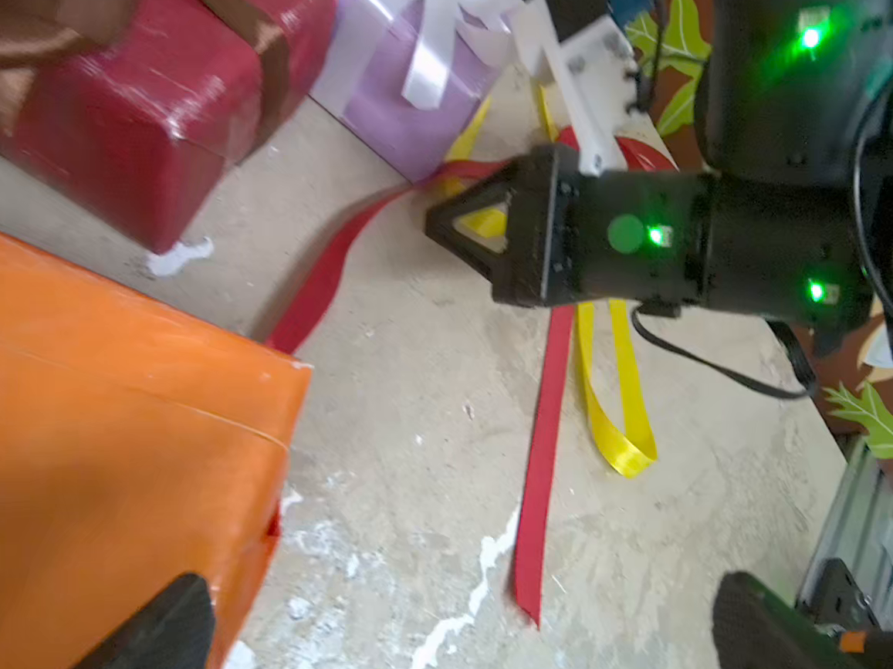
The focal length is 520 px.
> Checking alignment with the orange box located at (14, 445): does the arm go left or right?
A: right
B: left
B: left
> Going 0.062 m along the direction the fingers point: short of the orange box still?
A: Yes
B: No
B: No
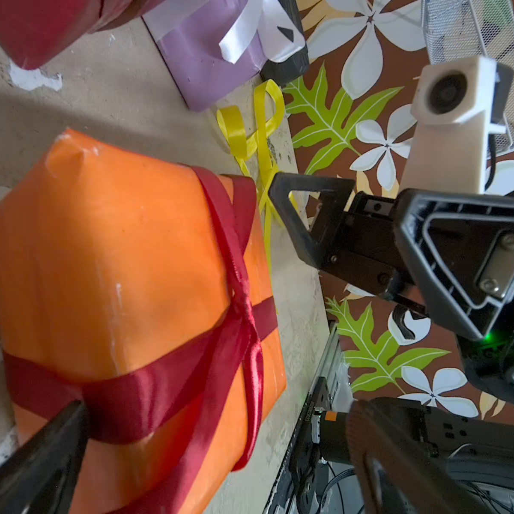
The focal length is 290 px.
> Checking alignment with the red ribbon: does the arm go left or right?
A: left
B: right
A: left
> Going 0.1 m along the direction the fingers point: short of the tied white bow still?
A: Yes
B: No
A: Yes
